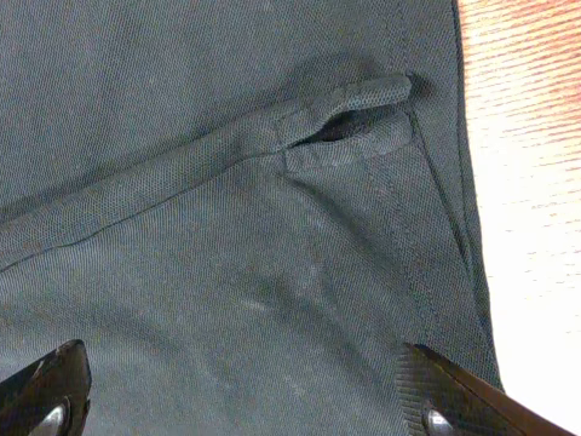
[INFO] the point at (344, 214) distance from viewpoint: 143 mm
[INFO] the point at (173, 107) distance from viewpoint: 134 mm
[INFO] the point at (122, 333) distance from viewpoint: 150 mm
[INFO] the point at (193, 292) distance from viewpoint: 147 mm
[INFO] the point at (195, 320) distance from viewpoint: 150 mm
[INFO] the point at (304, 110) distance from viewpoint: 135 mm
